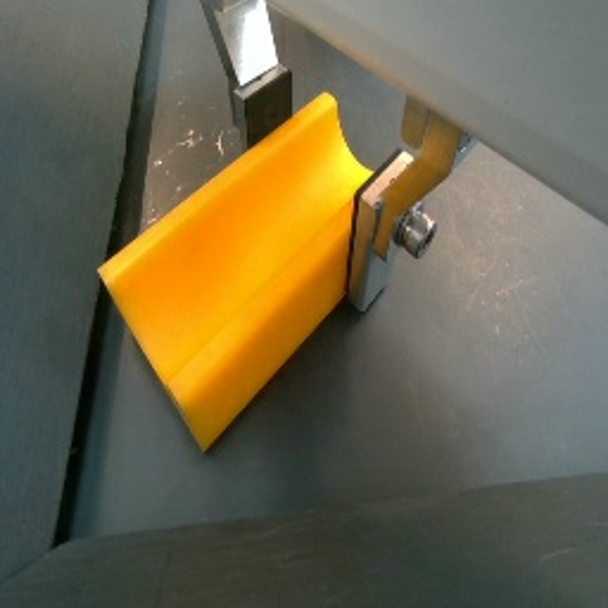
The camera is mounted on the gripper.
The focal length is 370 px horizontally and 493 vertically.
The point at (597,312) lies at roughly 14.1 centimeters from the camera.
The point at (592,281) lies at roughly 14.7 centimeters from the camera.
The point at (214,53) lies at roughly 21.2 centimeters from the camera.
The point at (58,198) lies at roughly 13.0 centimeters from the camera.
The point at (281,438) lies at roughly 11.9 centimeters from the camera.
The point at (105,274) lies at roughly 11.2 centimeters from the camera.
